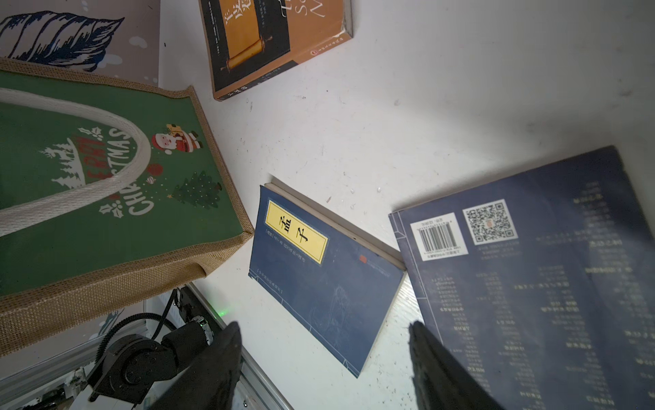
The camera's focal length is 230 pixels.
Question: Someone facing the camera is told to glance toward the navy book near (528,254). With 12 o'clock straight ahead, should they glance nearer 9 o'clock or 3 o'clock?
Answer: 9 o'clock

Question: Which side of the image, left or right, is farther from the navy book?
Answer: left

